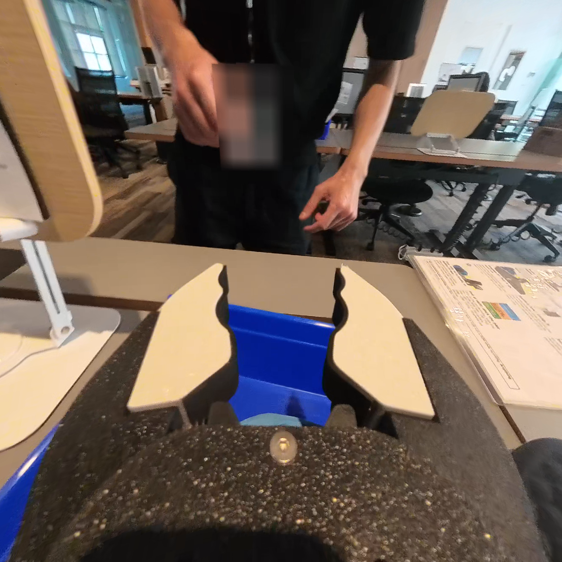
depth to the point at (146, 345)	0.076 meters
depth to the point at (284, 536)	0.039 meters
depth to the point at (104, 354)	0.281 meters
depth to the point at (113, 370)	0.068 meters
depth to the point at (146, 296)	0.358 meters
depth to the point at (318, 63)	0.394 meters
